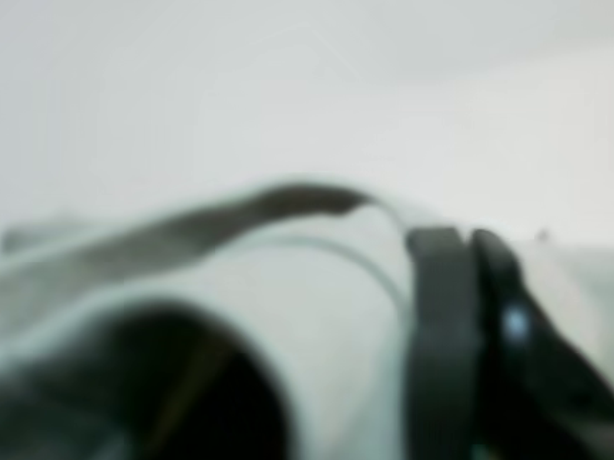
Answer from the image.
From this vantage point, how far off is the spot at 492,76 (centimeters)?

26.6 cm

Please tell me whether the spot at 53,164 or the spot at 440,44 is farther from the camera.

the spot at 440,44

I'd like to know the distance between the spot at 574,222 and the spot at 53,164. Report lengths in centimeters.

18.0 cm

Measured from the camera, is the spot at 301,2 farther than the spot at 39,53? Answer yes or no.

yes

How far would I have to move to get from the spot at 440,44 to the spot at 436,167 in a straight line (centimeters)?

4.1 cm

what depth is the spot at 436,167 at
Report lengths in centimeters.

24.5 cm

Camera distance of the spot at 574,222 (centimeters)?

27.7 cm

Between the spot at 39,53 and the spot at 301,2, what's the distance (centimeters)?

7.6 cm

